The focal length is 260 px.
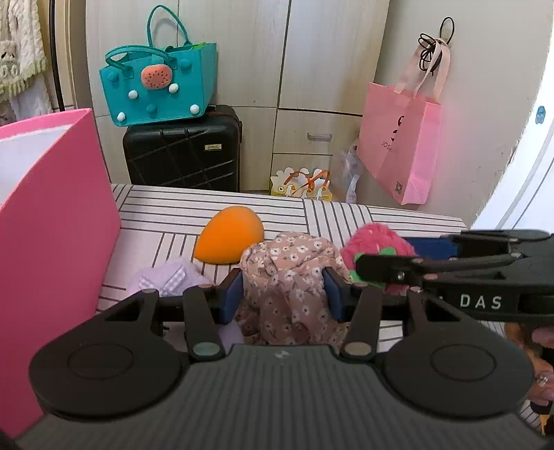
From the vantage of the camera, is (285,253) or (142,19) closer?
(285,253)

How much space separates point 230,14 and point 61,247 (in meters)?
0.816

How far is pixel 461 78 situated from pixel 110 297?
0.701 meters

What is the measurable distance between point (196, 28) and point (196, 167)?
45.4 centimetres

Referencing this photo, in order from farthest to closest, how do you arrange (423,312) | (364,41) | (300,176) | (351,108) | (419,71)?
(300,176) > (351,108) > (364,41) > (419,71) > (423,312)

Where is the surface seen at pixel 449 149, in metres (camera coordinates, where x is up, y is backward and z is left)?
(0.151, -0.489, -0.390)

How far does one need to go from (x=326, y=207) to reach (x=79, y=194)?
0.718ft

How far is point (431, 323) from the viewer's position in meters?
0.064

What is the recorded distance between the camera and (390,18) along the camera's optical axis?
67.2cm

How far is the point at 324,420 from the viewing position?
0.037m

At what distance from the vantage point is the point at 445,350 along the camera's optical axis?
0.051 meters

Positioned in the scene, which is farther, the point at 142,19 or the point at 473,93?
the point at 142,19

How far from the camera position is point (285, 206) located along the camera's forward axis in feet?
0.828

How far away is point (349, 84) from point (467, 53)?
0.501 metres

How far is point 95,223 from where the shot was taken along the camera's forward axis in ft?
0.497

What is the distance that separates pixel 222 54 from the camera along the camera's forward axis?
704 mm

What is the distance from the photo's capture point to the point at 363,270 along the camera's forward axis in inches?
5.99

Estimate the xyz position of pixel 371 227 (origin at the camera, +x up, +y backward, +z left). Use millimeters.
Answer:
(-10, -199, -74)

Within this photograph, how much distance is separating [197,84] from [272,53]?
11.75 inches

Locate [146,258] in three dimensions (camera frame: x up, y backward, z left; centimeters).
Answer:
(-3.4, -18.3, 10.5)

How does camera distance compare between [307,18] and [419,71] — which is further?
[307,18]

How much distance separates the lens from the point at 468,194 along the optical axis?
434 millimetres

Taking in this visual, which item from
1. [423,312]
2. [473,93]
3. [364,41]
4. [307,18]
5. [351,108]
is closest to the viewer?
[423,312]
